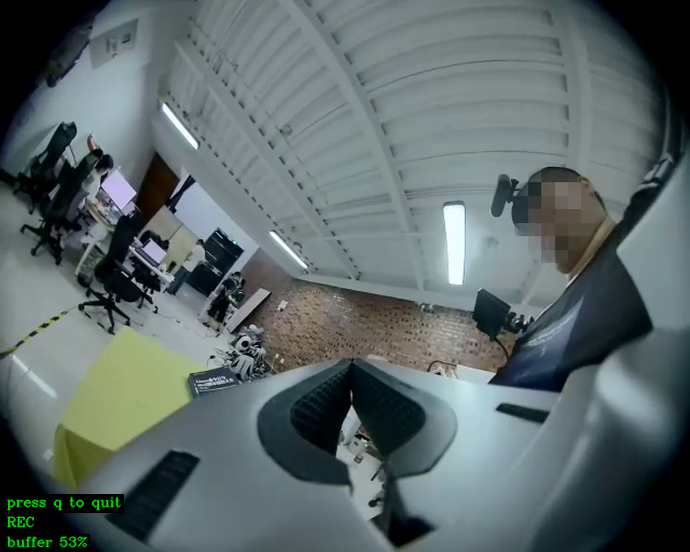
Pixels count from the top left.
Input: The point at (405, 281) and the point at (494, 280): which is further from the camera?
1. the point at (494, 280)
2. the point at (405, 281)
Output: 2
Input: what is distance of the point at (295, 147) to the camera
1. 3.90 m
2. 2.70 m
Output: 1
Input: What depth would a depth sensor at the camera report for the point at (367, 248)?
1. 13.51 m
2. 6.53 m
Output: 2
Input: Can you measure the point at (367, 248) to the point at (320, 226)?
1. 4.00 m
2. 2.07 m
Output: 2
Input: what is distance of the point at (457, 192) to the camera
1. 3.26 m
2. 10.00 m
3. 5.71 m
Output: 1
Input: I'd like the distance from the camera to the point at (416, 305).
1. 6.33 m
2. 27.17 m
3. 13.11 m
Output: 1
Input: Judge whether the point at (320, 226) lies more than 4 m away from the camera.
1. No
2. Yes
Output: 2
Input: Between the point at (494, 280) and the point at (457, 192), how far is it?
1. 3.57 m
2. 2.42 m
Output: 1
